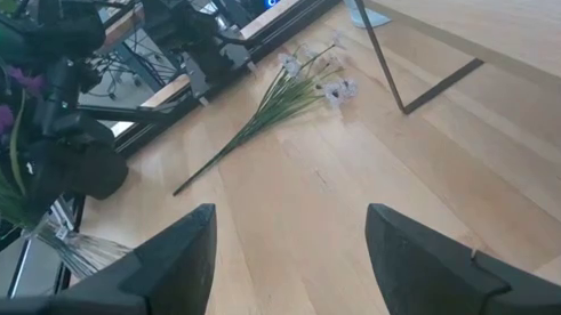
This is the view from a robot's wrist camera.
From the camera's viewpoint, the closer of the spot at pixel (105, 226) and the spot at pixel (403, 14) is the spot at pixel (403, 14).
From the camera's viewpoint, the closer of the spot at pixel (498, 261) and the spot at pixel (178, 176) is the spot at pixel (498, 261).
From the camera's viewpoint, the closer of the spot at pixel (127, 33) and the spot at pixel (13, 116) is the spot at pixel (13, 116).
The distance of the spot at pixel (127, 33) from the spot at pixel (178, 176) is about one hundred forty-three centimetres.
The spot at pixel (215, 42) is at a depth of sixty-three centimetres.
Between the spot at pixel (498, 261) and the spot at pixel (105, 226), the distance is sixty-one centimetres.
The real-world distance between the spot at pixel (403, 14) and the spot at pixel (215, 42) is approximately forty-four centimetres.
